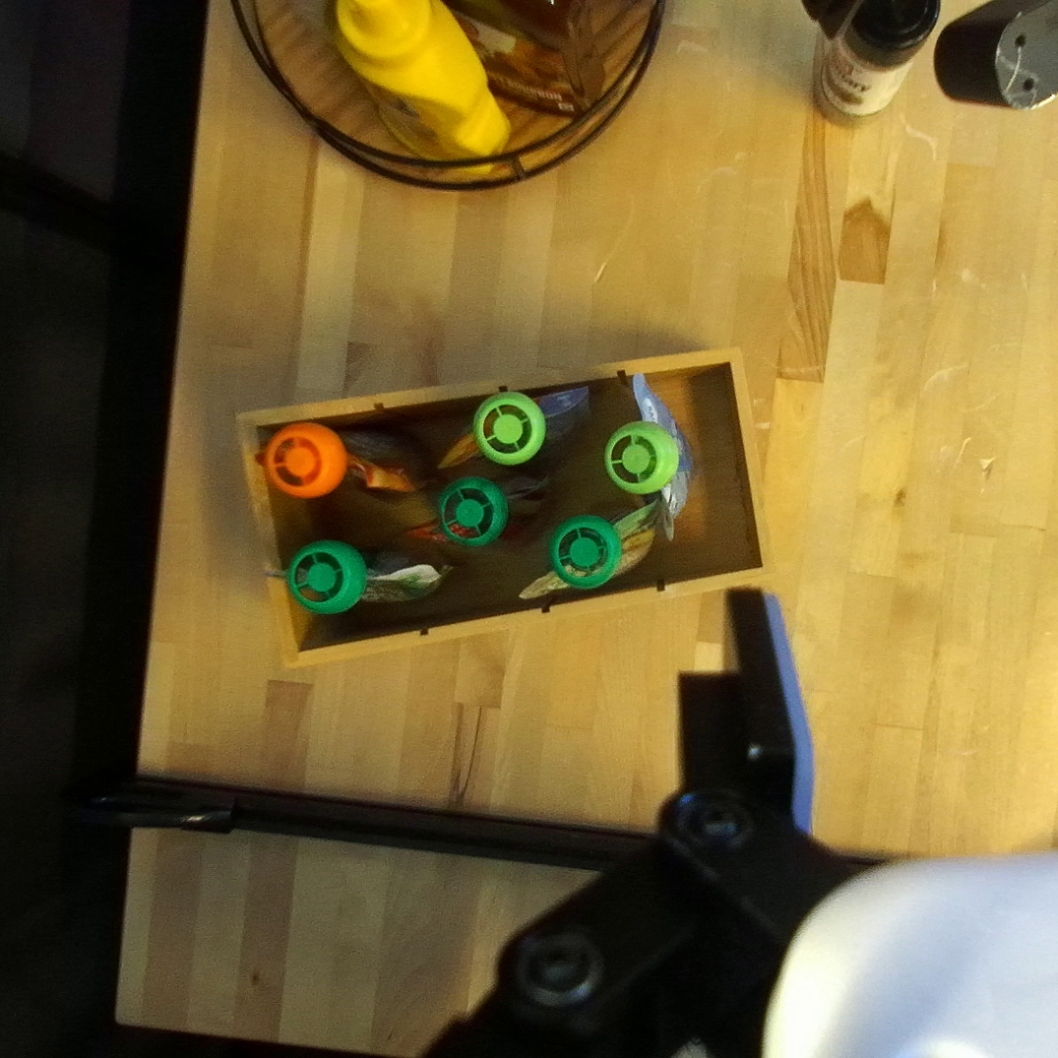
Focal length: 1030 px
Do you know how wide the orange cap is, in cm?
Best guess: 3.5 cm.
Give me the range from the camera to the orange cap. Use cm.
44.6 cm or so.
